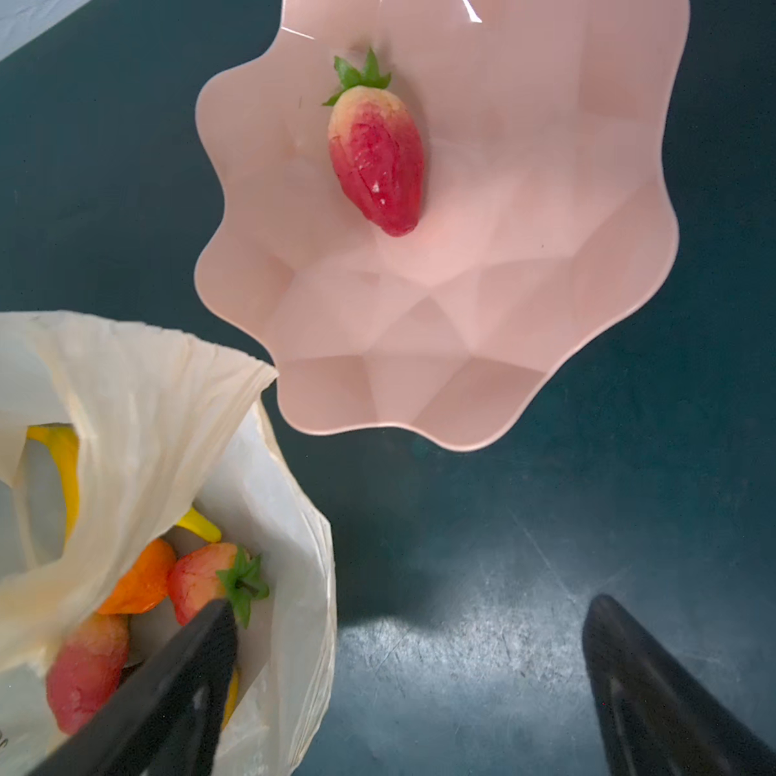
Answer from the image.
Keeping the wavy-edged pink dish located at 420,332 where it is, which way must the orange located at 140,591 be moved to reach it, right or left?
right
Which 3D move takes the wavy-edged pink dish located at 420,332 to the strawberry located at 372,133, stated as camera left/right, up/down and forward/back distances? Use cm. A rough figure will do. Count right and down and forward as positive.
-3, -9, -3
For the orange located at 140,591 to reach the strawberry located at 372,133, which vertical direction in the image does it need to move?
up
